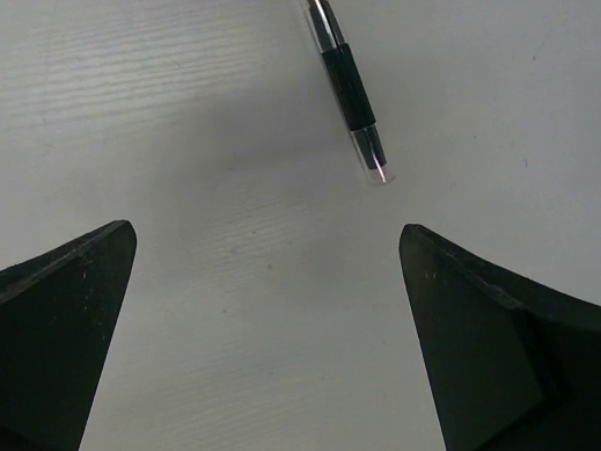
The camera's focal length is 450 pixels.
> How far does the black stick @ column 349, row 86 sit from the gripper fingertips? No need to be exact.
About 0.14 m
